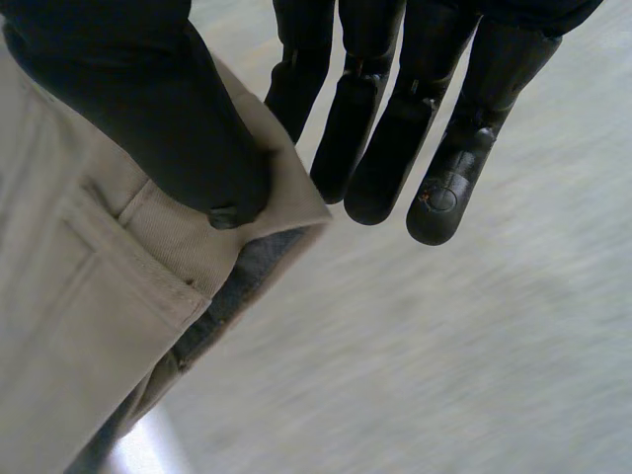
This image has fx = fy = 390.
So is the spot at pixel (210, 407) further from the camera than 30 centimeters, would you say?
Yes.
For this image, determine the depth of the spot at pixel (403, 280). Round it.
56 centimeters.
Estimate the distance between the camera and the spot at pixel (442, 379). Round it.
51 centimeters.
Give the depth of the spot at pixel (569, 309) relative to the camera. Round it.
51 centimeters.
Estimate the distance between the camera and the spot at pixel (502, 401). Round it.
50 centimeters.
Please compute the straight-line distance between the spot at pixel (403, 280) and the spot at pixel (564, 371). Round it.
23 centimeters.
Measure the straight-line distance from the spot at pixel (502, 401) to the spot at pixel (569, 309). Round it.
15 centimeters.
If I drew a straight line from the spot at pixel (604, 265) to the spot at pixel (210, 407), how long would it be? Round it.
58 centimeters.
